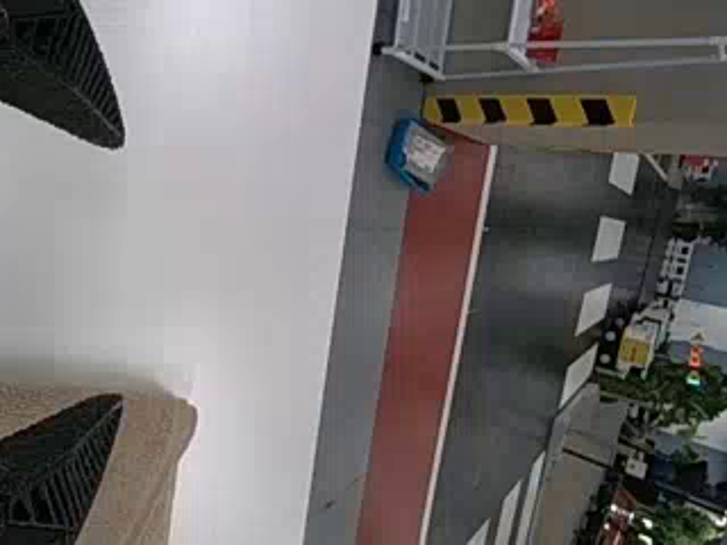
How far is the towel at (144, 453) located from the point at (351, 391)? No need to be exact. 6 feet
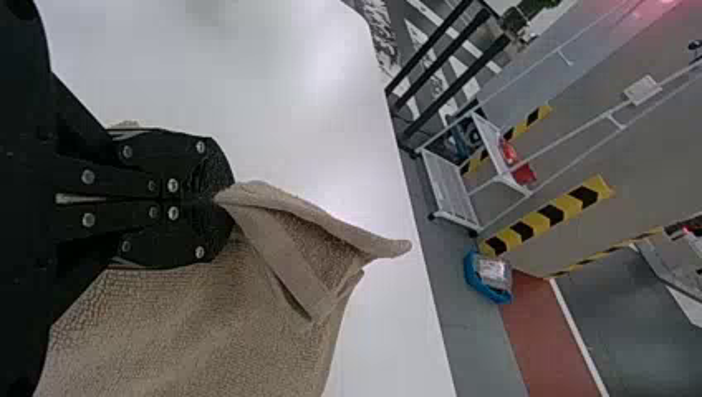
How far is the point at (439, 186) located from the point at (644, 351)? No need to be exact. 8 feet
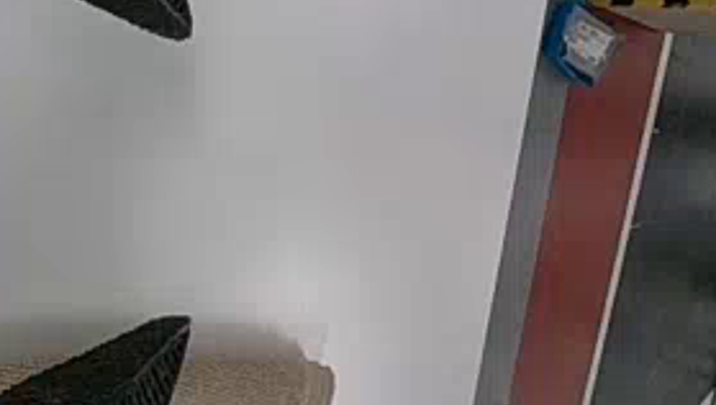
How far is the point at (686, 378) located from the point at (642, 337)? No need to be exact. 5 feet
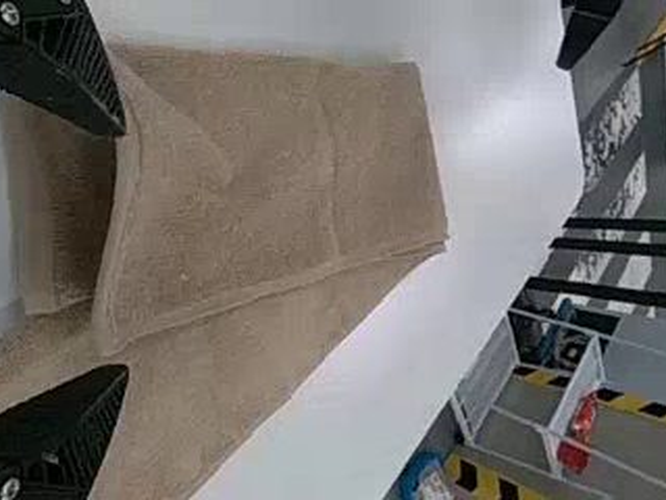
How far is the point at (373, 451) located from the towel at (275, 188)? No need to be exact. 1 foot
